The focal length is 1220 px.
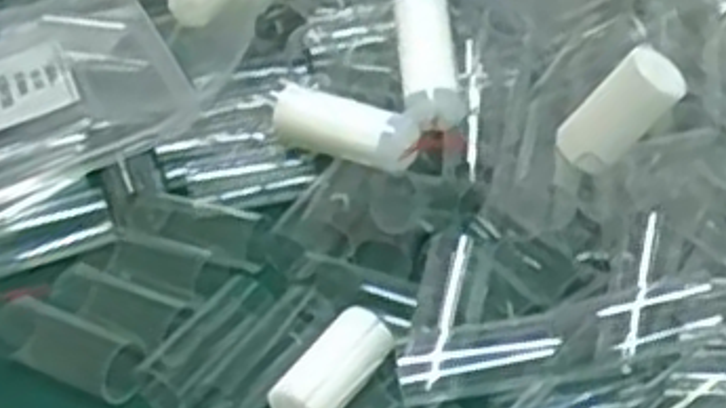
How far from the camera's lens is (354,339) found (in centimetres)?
38.8

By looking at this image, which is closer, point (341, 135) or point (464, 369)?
point (464, 369)

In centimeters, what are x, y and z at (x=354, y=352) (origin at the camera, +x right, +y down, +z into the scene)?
(-0.3, 4.7, 38.5)

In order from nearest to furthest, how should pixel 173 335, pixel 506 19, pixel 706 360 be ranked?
1. pixel 706 360
2. pixel 173 335
3. pixel 506 19

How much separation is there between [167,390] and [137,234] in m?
0.078

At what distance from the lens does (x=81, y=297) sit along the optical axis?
16.99 inches

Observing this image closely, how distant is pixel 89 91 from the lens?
50.6cm

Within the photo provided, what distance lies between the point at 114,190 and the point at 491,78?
0.147m

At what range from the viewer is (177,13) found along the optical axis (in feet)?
1.732

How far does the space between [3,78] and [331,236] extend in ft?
0.574

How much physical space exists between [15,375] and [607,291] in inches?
7.78

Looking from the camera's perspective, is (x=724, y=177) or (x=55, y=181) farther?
(x=55, y=181)

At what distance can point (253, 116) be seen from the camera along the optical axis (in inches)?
18.83

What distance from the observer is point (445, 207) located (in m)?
0.434

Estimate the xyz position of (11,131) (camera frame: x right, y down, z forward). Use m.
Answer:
(-0.136, -0.028, 0.484)

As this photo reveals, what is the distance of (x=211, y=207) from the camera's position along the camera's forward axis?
46.3 centimetres

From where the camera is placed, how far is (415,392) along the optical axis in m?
0.364

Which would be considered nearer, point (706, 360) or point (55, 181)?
point (706, 360)

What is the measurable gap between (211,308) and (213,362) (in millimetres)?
19

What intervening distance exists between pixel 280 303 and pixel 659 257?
0.410 feet

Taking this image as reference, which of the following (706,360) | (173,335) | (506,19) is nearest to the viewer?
(706,360)

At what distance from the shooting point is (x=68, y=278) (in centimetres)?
42.9

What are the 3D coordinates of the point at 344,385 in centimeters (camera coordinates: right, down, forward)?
(-0.6, 5.6, 37.8)
